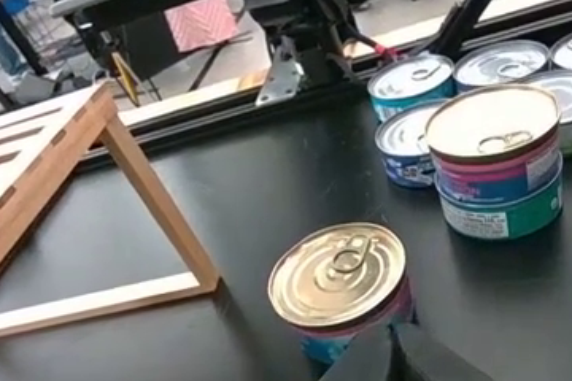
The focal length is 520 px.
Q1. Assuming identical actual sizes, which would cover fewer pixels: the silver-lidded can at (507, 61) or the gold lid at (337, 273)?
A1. the silver-lidded can

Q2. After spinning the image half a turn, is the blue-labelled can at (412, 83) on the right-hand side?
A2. no

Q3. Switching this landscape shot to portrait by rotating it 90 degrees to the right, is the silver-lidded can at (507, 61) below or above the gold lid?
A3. below

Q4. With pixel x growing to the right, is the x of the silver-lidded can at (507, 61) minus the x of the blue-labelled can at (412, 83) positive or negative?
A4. positive

